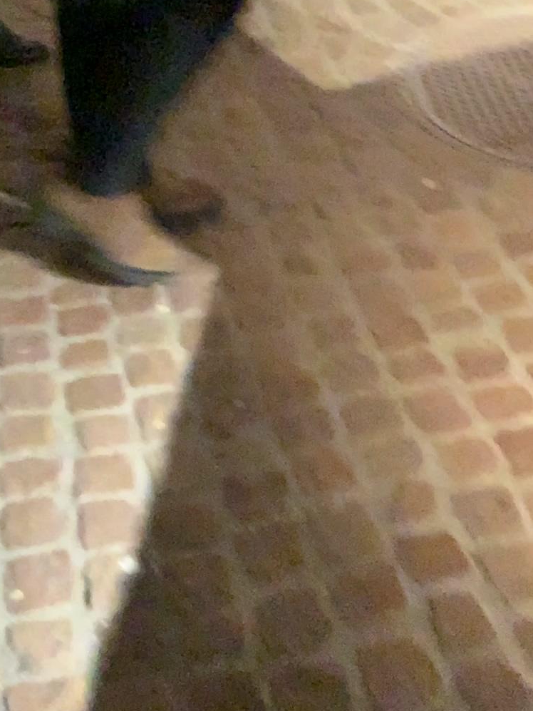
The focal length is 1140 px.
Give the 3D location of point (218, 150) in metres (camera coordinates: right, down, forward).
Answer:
(-0.10, -0.43, 2.41)

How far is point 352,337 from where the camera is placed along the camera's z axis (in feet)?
6.57

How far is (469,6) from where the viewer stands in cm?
298

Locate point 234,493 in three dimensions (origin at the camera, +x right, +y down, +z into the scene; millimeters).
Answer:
(-48, 208, 1742)

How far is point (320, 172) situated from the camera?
7.80 feet

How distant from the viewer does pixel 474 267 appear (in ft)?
7.06

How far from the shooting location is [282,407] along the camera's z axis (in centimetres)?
188

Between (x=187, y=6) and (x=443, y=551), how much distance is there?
0.88 m

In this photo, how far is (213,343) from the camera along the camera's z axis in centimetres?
198

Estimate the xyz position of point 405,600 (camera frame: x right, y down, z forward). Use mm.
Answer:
(195, 341, 1607)

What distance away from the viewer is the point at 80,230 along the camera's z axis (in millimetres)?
2142

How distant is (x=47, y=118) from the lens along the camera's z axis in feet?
8.12

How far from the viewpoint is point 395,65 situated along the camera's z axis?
2.73 metres
